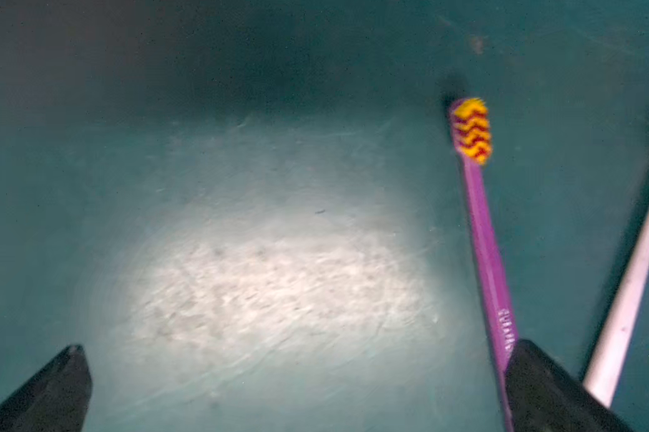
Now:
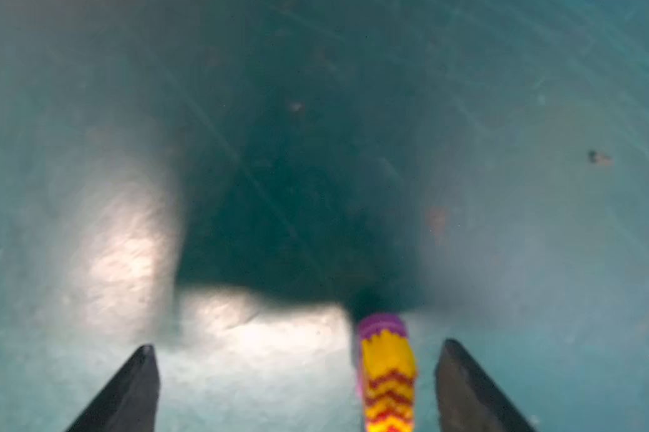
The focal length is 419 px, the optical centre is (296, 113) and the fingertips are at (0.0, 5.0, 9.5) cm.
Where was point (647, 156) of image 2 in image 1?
out of view
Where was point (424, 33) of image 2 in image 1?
out of view
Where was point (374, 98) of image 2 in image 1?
out of view
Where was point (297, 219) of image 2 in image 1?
[402, 58]
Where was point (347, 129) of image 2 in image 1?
[420, 5]
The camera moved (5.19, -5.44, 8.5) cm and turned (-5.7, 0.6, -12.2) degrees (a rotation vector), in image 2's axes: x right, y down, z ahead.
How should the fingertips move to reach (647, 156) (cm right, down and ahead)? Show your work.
In image 1: out of view, so can't triangulate
Estimated depth: about 10.1 cm
Right of the camera = (x - centre x) * depth / focal length = (647 - 296) * 10.1 / 419 = 8.5 cm
Down from the camera = (y - centre y) * depth / focal length = (156 - 113) * 10.1 / 419 = 1.0 cm
Offset = (right, down, depth) - fingertips = (8.5, 1.0, 10.1) - (0.0, 5.0, 9.5) = (8.5, -4.0, 0.6) cm
If I closed now, would that point be between the fingertips? no
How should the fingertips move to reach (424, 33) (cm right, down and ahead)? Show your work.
In image 1: out of view, so can't triangulate
Estimated depth: about 9.3 cm
Right of the camera = (x - centre x) * depth / focal length = (424 - 296) * 9.3 / 419 = 2.8 cm
Down from the camera = (y - centre y) * depth / focal length = (33 - 113) * 9.3 / 419 = -1.8 cm
Offset = (right, down, depth) - fingertips = (2.8, -1.8, 9.3) - (0.0, 5.0, 9.5) = (2.8, -6.8, -0.2) cm
If I closed now, would that point be between the fingertips? no
